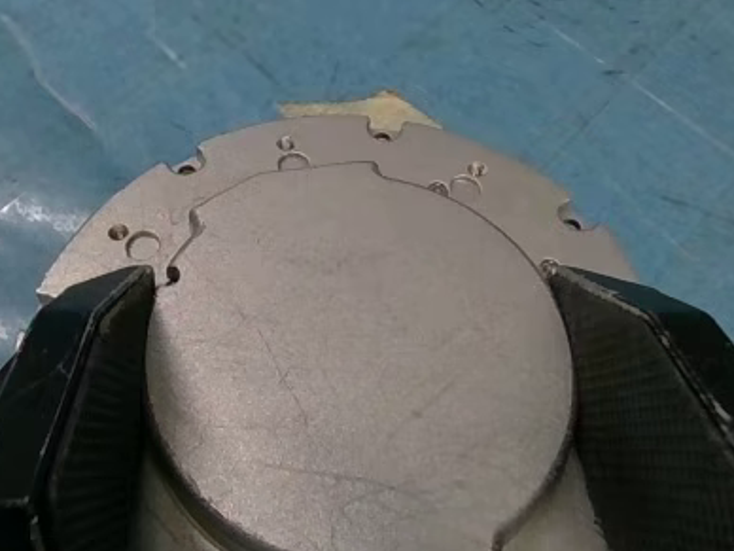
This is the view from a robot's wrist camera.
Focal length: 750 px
How far from the point at column 475, row 237 is the point at column 543, row 550?
(A) 4.0 centimeters (B) 2.1 centimeters
(A)
What's the camera depth reading for the point at column 475, row 237?
(A) 3.4 centimeters (B) 10.6 centimeters (C) 6.0 centimeters
(B)
Report the depth value at the point at column 197, row 0.
(A) 35.0 centimeters (B) 17.4 centimeters
(B)
